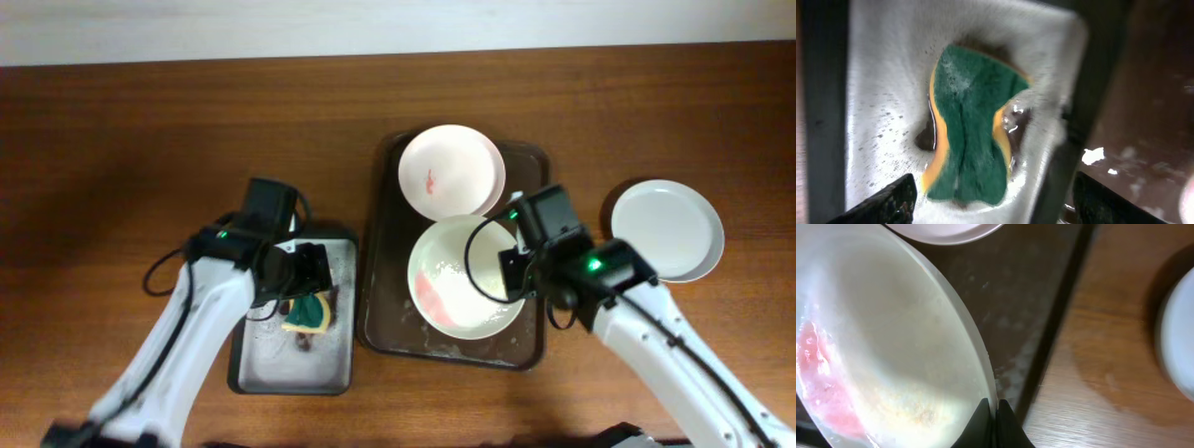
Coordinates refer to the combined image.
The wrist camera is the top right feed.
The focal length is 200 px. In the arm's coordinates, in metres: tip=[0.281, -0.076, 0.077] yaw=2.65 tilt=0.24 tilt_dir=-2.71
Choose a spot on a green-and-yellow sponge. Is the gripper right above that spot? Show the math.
Green-and-yellow sponge: at (970, 124)
Spot straight below the gripper: (984, 140)
Error right in the image ≈ -0.009 m
Error up in the image ≈ 0.012 m
Image right, in the arm's axes = (cos(yaw), sin(yaw)) = (cos(2.65), sin(2.65)) = (-0.882, 0.472)
Image up, in the arm's axes = (-sin(yaw), cos(yaw)) = (-0.472, -0.882)
Move = error right × image right + error up × image up = -0.009 × (-0.882, 0.472) + 0.012 × (-0.472, -0.882) = (0.002, -0.015) m
New position = tip + move = (0.281, -0.076) + (0.002, -0.015) = (0.283, -0.091) m
Distance to move = √(0.002² + (-0.015)²) = 0.015 m
Lined up (within 0.02 m)? 0.015 < 0.02, so yes
